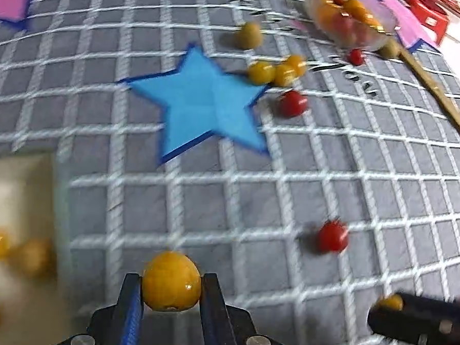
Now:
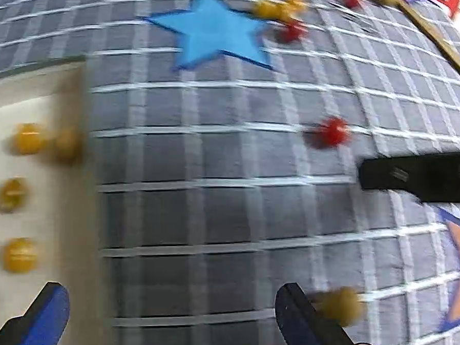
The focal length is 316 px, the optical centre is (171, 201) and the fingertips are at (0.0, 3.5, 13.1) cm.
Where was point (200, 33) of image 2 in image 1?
[188, 106]
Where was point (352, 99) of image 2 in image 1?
[354, 188]
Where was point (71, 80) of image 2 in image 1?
[39, 171]
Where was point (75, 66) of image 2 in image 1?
[39, 158]
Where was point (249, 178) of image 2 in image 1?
[240, 302]
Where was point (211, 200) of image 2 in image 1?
[196, 327]
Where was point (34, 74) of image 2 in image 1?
out of view
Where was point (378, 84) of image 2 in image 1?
[381, 164]
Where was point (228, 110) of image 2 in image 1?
[217, 214]
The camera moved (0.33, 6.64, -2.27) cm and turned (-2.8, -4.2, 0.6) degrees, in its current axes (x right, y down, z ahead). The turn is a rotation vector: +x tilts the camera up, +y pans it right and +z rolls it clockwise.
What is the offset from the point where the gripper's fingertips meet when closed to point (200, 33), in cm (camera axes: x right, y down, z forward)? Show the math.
Match in image 1: (188, 106)
Lens distortion: too large to triangulate
Estimated depth ≈ 26.0 cm
Right of the camera ≈ 2.6 cm
Down from the camera ≈ -15.4 cm
Offset = (right, down, depth) − fingertips = (2.6, -15.4, 26.0) − (0.0, 3.5, 13.1) = (2.6, -18.9, 12.9) cm
If I closed now, would that point be between the fingertips? no
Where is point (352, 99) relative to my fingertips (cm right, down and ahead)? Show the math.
Match in image 1: (354, 188)
Lens distortion: too large to triangulate
Estimated depth ≈ 23.2 cm
Right of the camera ≈ 15.7 cm
Down from the camera ≈ -8.8 cm
Offset = (right, down, depth) − fingertips = (15.7, -8.8, 23.2) − (0.0, 3.5, 13.1) = (15.7, -12.3, 10.1) cm
If I closed now, would that point be between the fingertips? no
